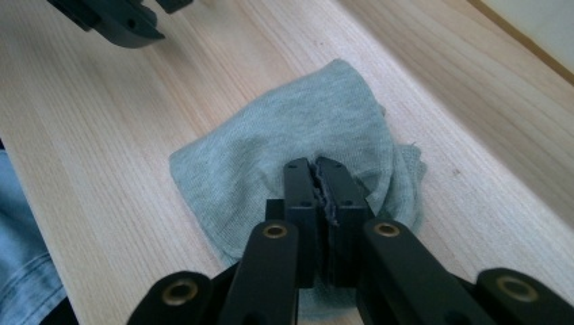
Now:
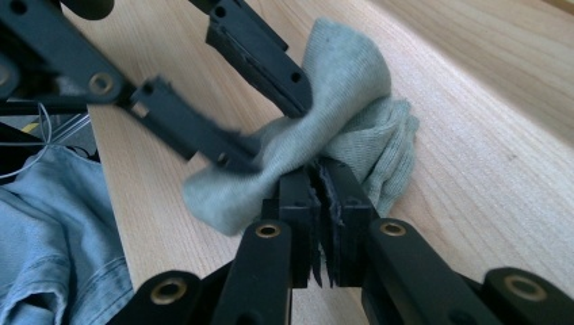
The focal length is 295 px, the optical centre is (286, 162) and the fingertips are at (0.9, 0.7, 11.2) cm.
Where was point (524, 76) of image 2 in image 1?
[469, 93]
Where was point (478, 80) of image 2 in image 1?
[431, 94]
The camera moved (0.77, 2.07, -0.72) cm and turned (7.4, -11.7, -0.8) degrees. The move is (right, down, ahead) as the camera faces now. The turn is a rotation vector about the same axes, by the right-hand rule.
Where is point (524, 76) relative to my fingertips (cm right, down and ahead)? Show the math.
Same point in image 1: (469, 93)
Lens distortion: small
Without the rotation = (469, 93) rotated by (-7.4, 11.7, 0.8) degrees = (561, 128)
Parallax in y = 128 − 76 = 52 px
Pixels from centre = 128 − 162 = -34 px
Depth = (focal length × move down − pixels from centre × move ahead) ÷ parallax = (295 × 2.07 − (-34) × (-0.72)) ÷ 52 = (610.65 − 24.48) ÷ 52 = 586.17 ÷ 52 = 11.3 cm
Right of the camera = (x − centre x) × depth ÷ focal length = (524 − 286) × 11.3 ÷ 295 = 9.1 cm
Down from the camera = (y − centre y) × depth ÷ focal length = (76 − 162) × 11.3 ÷ 295 = -3.3 cm
Offset = (right, down, depth) − fingertips = (9.1, -3.3, 11.3) − (0.9, 0.7, 11.2) = (8.2, -4.0, 0.1) cm
Is that point where the fingertips would close? no
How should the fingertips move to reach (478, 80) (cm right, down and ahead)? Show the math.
Same point in image 1: (431, 94)
Lens distortion: small
Without the rotation = (431, 94) rotated by (-7.4, 11.7, 0.8) degrees = (512, 130)
Parallax in y = 130 − 80 = 50 px
Pixels from centre = 130 − 162 = -32 px
Depth = (focal length × move down − pixels from centre × move ahead) ÷ parallax = (295 × 2.07 − (-32) × (-0.72)) ÷ 50 = (610.65 − 23.04) ÷ 50 = 587.61 ÷ 50 = 11.8 cm
Right of the camera = (x − centre x) × depth ÷ focal length = (478 − 286) × 11.8 ÷ 295 = 7.7 cm
Down from the camera = (y − centre y) × depth ÷ focal length = (80 − 162) × 11.8 ÷ 295 = -3.3 cm
Offset = (right, down, depth) − fingertips = (7.7, -3.3, 11.8) − (0.9, 0.7, 11.2) = (6.8, -4.0, 0.6) cm
Is that point where the fingertips would close? no
